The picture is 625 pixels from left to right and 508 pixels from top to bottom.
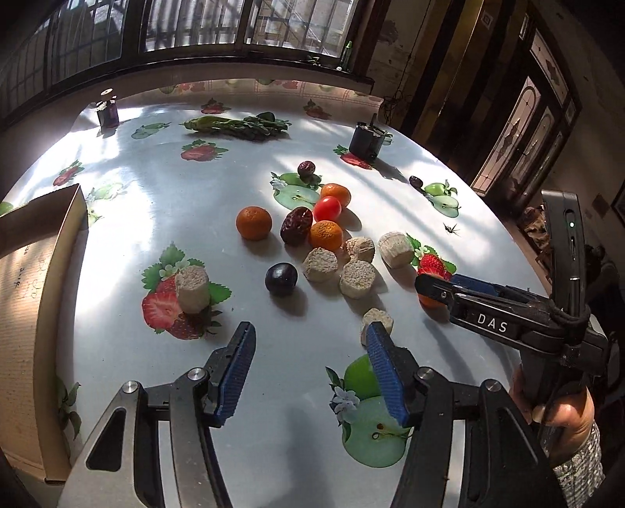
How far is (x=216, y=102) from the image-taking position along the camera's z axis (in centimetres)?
46.8

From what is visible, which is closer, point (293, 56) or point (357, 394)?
point (357, 394)

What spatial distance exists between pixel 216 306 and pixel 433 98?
1444 millimetres

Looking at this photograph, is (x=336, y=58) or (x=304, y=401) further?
(x=336, y=58)

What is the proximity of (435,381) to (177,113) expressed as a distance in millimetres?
637

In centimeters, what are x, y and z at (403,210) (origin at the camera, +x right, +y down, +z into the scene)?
(13.0, -7.4, 31.6)

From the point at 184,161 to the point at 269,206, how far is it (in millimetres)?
158

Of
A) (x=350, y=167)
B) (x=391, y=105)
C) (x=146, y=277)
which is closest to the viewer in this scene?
(x=146, y=277)

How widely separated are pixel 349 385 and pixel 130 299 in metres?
0.181

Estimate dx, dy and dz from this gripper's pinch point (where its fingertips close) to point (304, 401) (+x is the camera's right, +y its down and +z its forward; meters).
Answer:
(-0.005, 0.056, 0.009)

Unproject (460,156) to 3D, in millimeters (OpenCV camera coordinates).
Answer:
(989, -711, 1256)

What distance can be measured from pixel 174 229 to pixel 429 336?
0.260 metres

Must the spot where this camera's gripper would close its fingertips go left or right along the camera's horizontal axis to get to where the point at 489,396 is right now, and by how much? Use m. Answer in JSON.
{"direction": "right", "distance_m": 0.060}

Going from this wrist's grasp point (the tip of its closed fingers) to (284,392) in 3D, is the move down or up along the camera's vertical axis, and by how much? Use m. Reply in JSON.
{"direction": "down", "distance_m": 0.050}

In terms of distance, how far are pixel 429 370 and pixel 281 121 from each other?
52.9 cm

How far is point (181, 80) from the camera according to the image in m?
0.771

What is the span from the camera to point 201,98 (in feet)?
1.494

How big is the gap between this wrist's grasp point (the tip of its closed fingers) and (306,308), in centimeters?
5.7

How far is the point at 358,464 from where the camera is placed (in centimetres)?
11.5

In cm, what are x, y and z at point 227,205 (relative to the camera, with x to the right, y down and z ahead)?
(-9.0, -6.2, 24.2)

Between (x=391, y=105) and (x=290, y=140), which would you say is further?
(x=391, y=105)

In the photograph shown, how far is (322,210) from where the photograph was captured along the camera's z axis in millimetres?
237

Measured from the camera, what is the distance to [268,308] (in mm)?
179

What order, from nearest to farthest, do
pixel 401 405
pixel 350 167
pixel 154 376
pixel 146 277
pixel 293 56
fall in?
pixel 401 405 < pixel 154 376 < pixel 146 277 < pixel 350 167 < pixel 293 56

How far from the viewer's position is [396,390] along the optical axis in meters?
0.073

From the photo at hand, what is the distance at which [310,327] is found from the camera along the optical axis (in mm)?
177

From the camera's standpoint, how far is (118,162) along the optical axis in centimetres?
25.9
